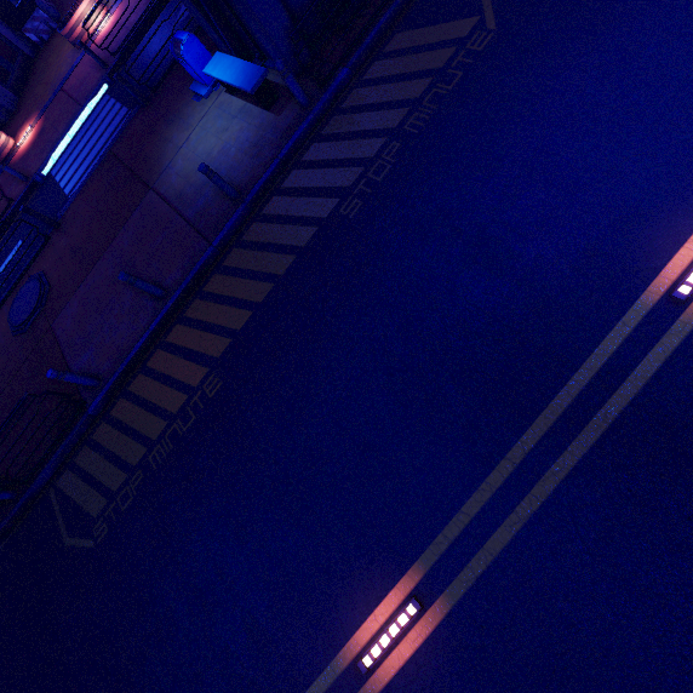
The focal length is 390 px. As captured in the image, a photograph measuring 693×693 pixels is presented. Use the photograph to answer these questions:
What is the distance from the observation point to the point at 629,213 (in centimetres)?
520

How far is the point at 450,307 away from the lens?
6059mm

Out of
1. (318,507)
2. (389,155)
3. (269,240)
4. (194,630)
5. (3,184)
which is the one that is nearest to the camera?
(318,507)

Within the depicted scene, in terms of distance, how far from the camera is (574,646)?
4179mm

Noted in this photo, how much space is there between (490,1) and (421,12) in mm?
1537

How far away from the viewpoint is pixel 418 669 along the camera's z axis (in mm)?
4829

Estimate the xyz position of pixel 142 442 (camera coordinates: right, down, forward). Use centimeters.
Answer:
(-441, 209, 853)

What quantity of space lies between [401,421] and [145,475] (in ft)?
18.8

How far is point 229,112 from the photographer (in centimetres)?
1047

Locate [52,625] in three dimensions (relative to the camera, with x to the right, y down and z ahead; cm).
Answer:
(-606, 578, 818)

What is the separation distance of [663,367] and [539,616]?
3269 millimetres

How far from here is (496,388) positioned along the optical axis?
537 centimetres

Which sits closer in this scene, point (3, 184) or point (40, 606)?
point (40, 606)

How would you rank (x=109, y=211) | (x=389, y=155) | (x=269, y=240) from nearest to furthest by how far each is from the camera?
(x=389, y=155) → (x=269, y=240) → (x=109, y=211)

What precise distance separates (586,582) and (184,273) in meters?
9.33

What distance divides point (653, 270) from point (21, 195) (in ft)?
68.6

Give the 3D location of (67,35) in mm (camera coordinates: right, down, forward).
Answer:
(-12142, -13544, 17404)

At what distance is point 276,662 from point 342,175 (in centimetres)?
858

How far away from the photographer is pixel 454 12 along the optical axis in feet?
25.9

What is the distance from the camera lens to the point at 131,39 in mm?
11903

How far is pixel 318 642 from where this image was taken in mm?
5520

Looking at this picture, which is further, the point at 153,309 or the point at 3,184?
the point at 3,184

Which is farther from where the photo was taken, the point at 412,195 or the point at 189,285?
the point at 189,285
